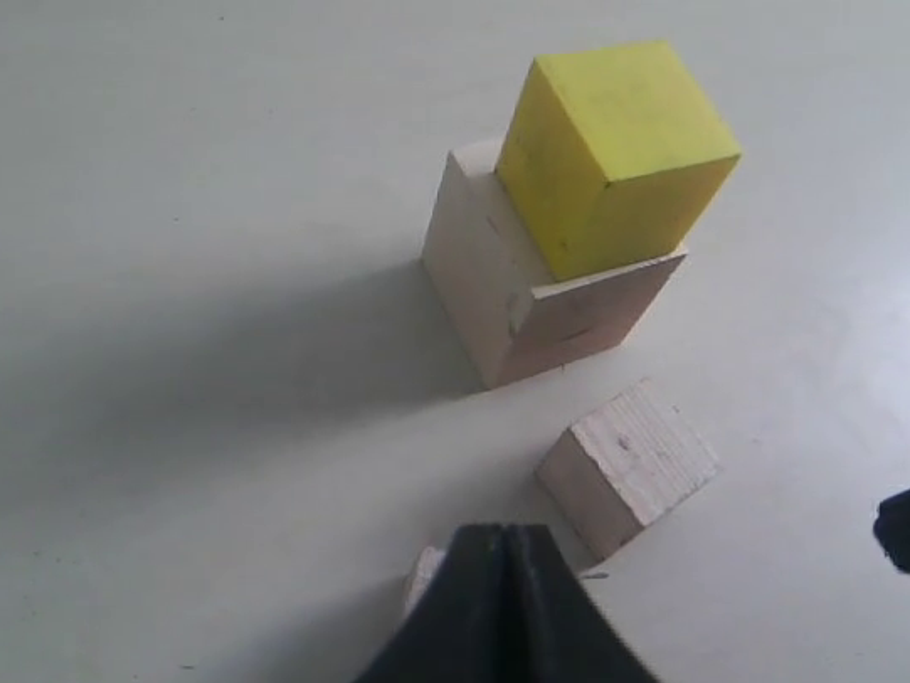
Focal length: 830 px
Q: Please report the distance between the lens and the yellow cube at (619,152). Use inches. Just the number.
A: 11.3
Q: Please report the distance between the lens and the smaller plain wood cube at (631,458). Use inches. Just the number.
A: 13.3
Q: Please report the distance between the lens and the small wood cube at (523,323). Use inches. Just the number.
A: 13.5
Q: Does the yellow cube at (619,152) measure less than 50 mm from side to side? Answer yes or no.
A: No.
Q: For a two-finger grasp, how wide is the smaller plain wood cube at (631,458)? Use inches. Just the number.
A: 2.6
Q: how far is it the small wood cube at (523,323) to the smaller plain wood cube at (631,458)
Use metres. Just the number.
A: 0.071
